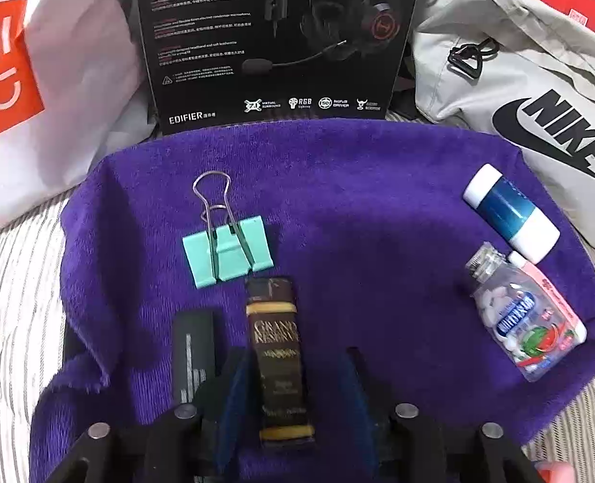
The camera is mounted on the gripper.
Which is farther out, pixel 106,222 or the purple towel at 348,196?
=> the purple towel at 348,196
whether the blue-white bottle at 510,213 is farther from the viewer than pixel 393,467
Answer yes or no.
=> yes
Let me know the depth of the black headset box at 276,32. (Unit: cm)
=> 18.2 cm
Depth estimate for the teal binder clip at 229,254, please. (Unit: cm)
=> 14.4 cm
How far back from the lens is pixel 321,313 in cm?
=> 13.9 cm
